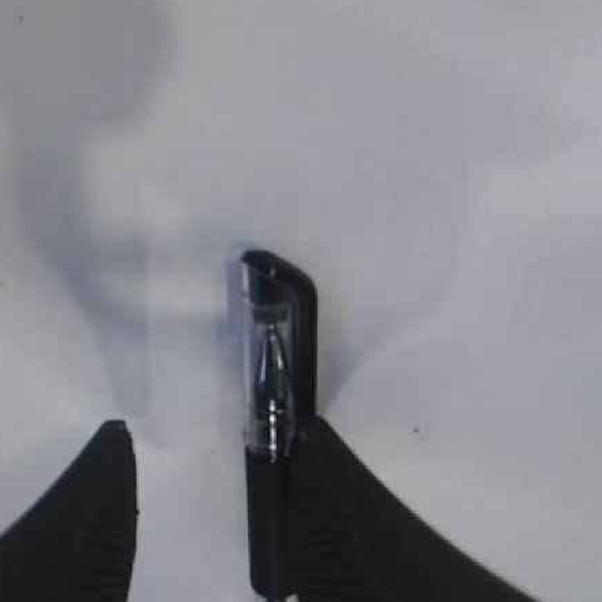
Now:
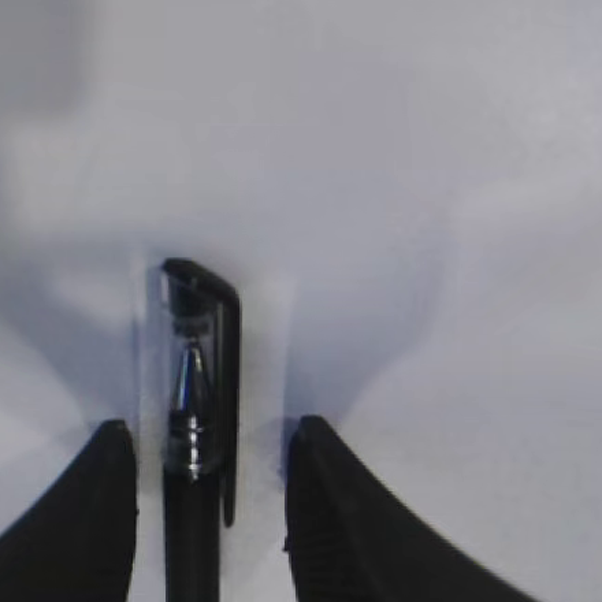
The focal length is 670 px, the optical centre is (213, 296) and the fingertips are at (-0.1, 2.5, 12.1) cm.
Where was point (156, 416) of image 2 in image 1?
[238, 400]
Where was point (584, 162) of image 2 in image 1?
out of view
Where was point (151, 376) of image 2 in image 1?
[233, 363]
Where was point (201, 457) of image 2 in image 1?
[278, 438]
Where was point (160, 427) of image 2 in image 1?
[242, 410]
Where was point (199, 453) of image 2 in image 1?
[277, 435]
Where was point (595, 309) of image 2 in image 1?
out of view
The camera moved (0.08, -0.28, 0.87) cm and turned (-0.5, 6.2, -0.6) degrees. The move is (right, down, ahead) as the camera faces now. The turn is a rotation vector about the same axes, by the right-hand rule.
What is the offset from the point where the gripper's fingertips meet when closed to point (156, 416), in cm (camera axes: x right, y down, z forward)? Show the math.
In image 1: (238, 400)
Lens distortion: small
Without the rotation = (238, 400) rotated by (0.5, -6.2, 0.6) degrees = (164, 394)
Disparity in y = 394 − 416 = -22 px
Pixels from centre = 394 − 296 = 98 px
Depth = (focal length × move down − pixels from centre × move ahead) / disparity = (670 × (-0.28) − 98 × 0.87) / (-22) = (-187.6 − 85.26) / (-22) = -272.86 / (-22) = 12.4 cm
Right of the camera = (x − centre x) × depth / focal length = (156 − 213) × 12.4 / 670 = -1.1 cm
Down from the camera = (y − centre y) × depth / focal length = (416 − 296) × 12.4 / 670 = 2.2 cm
Offset = (right, down, depth) − fingertips = (-1.1, 2.2, 12.4) − (-0.1, 2.5, 12.1) = (-1.0, -0.3, 0.3) cm
Is that point where the fingertips would close? yes
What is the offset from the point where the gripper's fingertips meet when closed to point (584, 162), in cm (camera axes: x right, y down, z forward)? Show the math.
In image 1: out of view, so can't triangulate
Depth by eye ≈ 10.4 cm
Right of the camera = (x − centre x) × depth / focal length = (584 − 213) × 10.4 / 670 = 5.8 cm
Down from the camera = (y − centre y) × depth / focal length = (162 − 296) × 10.4 / 670 = -2.1 cm
Offset = (right, down, depth) − fingertips = (5.8, -2.1, 10.4) − (-0.1, 2.5, 12.1) = (5.9, -4.6, -1.7) cm
Is that point where the fingertips would close? no
